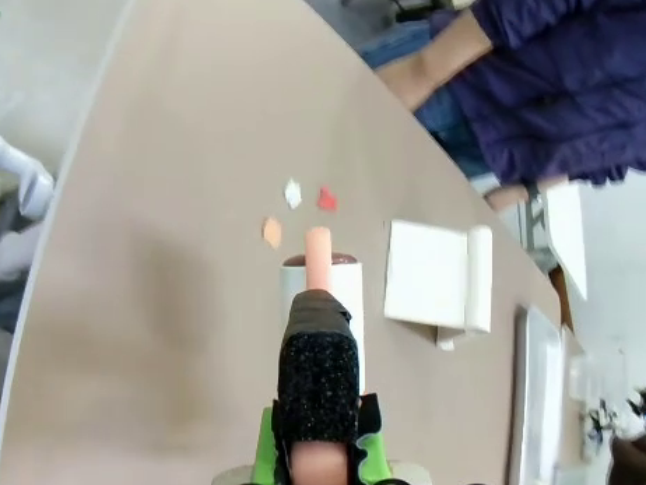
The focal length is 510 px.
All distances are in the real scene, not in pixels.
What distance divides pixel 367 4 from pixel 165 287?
2534 millimetres

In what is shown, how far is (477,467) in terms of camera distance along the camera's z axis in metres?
0.67

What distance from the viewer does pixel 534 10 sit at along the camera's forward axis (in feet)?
2.12

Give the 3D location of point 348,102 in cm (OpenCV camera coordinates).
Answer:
(2.8, -14.3, 50.8)

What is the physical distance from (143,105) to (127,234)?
87 millimetres

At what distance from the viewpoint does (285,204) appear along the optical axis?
1.337 feet

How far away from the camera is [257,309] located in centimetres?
36.7

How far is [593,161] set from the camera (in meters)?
0.79

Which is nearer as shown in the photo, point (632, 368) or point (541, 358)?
point (541, 358)

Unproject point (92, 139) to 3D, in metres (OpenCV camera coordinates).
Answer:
(-0.135, -0.063, 0.277)

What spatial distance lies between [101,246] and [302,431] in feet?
0.69

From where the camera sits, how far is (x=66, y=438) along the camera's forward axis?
23.6 cm

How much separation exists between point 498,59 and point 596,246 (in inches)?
137.33

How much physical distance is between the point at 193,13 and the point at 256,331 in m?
0.25

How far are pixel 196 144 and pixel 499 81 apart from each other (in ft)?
1.91

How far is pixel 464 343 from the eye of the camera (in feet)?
2.19

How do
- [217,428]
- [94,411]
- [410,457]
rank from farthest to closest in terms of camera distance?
1. [410,457]
2. [217,428]
3. [94,411]

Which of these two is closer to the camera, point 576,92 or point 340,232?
point 340,232

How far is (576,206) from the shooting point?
1738mm

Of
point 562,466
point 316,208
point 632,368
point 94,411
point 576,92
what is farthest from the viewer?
point 632,368

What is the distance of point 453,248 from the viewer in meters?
0.53

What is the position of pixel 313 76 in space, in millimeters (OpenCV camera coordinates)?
(-7, -158, 465)

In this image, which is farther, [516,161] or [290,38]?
[516,161]
